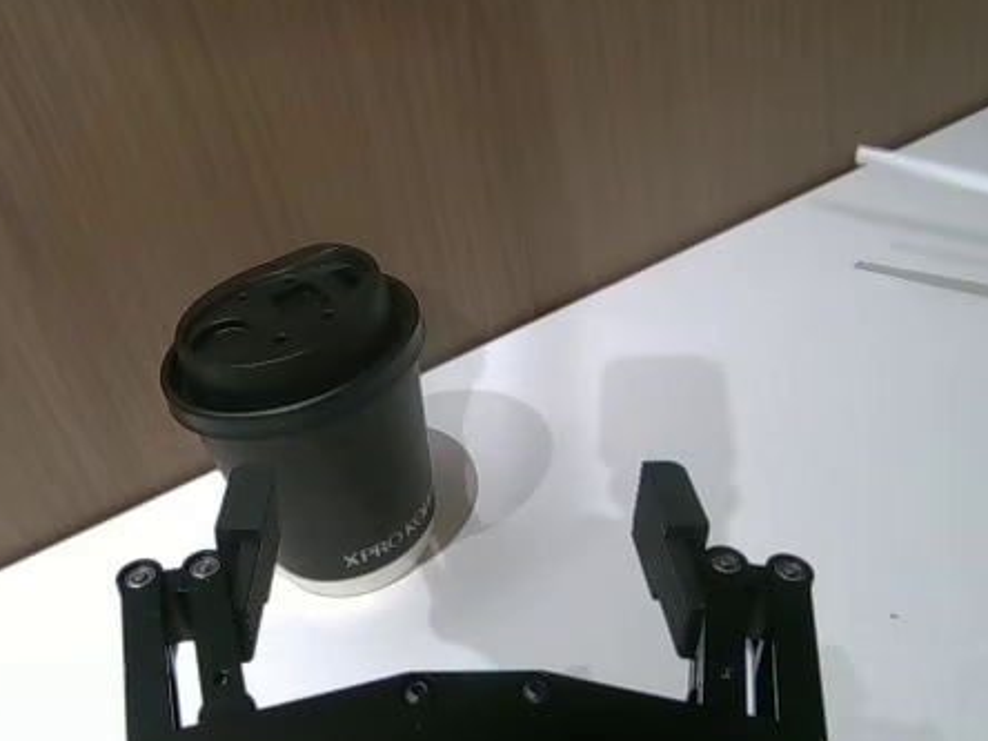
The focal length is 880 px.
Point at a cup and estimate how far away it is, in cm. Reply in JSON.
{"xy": [308, 419], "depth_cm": 26.1}
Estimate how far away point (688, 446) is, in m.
0.346
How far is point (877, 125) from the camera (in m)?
0.519
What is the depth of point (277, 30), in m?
0.341
